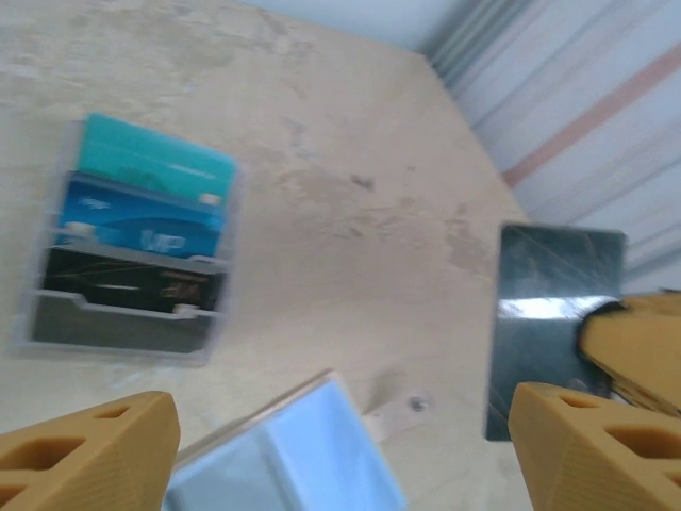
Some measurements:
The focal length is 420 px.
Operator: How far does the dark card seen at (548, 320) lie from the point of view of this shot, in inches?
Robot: 6
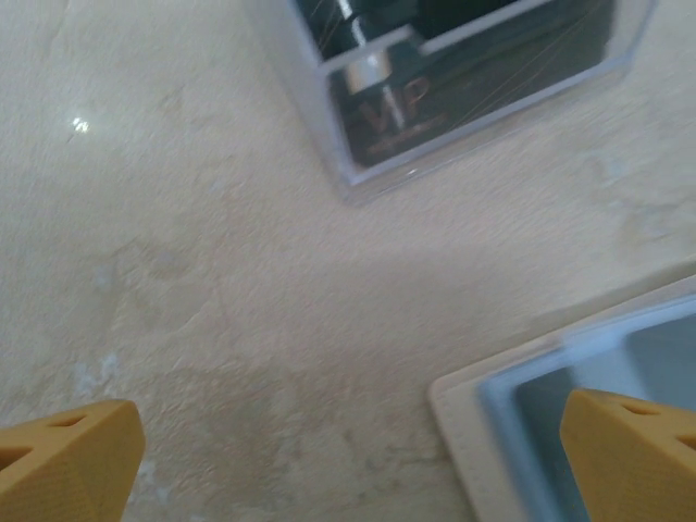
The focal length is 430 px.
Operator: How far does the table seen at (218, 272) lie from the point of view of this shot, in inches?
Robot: 5
